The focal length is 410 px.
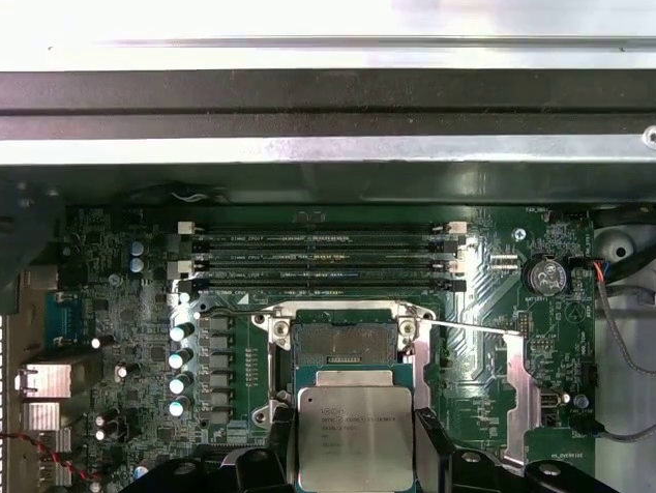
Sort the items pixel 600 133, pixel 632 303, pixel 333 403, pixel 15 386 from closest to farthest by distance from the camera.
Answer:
pixel 600 133, pixel 333 403, pixel 15 386, pixel 632 303

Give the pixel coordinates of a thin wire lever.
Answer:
(465, 326)

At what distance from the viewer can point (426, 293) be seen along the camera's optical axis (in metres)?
0.229

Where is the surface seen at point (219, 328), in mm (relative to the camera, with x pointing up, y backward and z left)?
(-46, -226, 60)

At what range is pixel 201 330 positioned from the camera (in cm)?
22.8

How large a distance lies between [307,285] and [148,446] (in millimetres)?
129

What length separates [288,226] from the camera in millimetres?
229

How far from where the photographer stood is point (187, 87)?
0.266ft

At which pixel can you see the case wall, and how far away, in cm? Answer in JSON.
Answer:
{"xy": [329, 111], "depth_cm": 8.2}

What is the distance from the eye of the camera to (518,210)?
23.1cm

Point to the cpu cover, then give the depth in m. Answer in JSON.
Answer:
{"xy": [518, 385], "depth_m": 0.176}

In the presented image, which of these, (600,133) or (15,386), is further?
(15,386)

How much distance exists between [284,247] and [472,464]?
151 mm

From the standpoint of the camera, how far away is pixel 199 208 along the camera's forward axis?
230 millimetres

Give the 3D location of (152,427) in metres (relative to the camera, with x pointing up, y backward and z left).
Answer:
(-0.102, -0.229, 0.099)

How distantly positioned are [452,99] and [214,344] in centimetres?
18.6

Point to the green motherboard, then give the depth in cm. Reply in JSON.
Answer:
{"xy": [121, 266], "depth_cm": 23.1}

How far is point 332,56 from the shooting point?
0.836 feet

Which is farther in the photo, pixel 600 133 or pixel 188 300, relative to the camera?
pixel 188 300

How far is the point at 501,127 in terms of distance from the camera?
0.082 m

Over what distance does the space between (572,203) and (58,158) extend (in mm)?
236
